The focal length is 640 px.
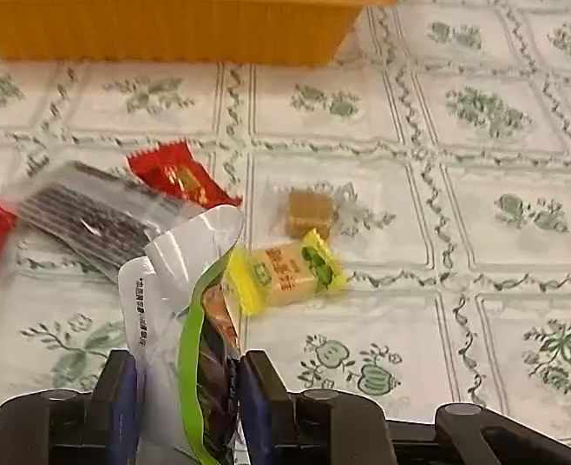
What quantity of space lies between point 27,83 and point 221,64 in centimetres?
11.9

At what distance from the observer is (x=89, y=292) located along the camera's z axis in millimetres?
258

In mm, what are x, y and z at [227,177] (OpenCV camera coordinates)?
(-28, -26, 313)

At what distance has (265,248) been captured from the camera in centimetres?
26.7

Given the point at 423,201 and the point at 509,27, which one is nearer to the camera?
the point at 423,201

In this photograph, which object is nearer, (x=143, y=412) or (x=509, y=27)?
(x=143, y=412)

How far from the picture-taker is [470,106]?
37.3 centimetres

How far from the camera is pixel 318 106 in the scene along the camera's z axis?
360 mm

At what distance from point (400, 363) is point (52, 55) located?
10.83 inches

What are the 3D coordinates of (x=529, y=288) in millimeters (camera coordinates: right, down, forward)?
(110, 25, 277)

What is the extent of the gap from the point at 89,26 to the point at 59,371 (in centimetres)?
21.0

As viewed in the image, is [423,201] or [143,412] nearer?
[143,412]

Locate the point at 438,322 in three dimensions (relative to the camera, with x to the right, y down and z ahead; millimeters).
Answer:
(64, 37, 262)

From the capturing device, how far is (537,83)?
397mm

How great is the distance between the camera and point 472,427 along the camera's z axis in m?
0.088

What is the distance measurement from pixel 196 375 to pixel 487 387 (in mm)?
156

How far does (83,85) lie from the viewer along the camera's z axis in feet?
1.187

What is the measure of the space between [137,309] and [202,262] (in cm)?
1.7

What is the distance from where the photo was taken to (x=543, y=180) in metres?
0.330

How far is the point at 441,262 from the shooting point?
28.5cm

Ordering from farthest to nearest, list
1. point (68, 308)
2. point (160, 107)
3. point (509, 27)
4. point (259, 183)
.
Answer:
point (509, 27) → point (160, 107) → point (259, 183) → point (68, 308)

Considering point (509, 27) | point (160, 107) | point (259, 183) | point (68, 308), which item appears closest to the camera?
point (68, 308)

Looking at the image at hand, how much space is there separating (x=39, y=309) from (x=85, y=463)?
181 mm
